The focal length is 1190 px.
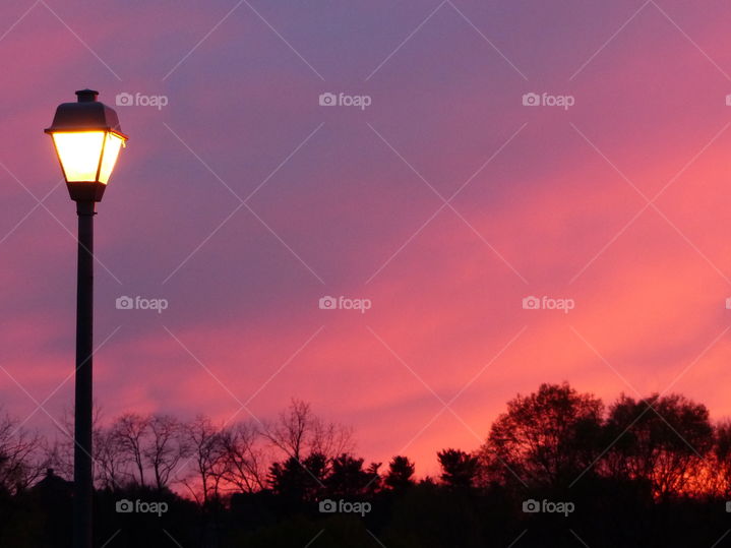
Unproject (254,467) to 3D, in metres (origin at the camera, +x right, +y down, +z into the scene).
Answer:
(-7.26, 12.65, 77.74)

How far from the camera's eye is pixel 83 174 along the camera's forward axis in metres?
10.3

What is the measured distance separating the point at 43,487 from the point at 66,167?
6972 cm

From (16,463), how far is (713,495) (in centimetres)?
4415

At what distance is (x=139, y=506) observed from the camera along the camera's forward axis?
60862 millimetres

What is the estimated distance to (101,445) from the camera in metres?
70.9

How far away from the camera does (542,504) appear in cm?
7542

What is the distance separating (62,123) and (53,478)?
225 ft

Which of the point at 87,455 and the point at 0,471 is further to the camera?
the point at 0,471

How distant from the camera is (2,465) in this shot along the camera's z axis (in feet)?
221

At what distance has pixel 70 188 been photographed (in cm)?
1033

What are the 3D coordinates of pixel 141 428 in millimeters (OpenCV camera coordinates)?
(-13785, 9527, 72951)

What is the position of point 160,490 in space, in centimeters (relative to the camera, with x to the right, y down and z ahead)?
(-1215, 1282, 7007)

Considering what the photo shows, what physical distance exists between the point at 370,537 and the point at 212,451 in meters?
13.9

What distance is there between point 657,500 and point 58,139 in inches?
2958

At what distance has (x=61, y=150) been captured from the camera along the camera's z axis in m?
10.3

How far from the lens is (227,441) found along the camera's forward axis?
252ft

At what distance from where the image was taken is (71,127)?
33.4 ft

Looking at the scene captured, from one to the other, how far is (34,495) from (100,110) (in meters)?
66.4
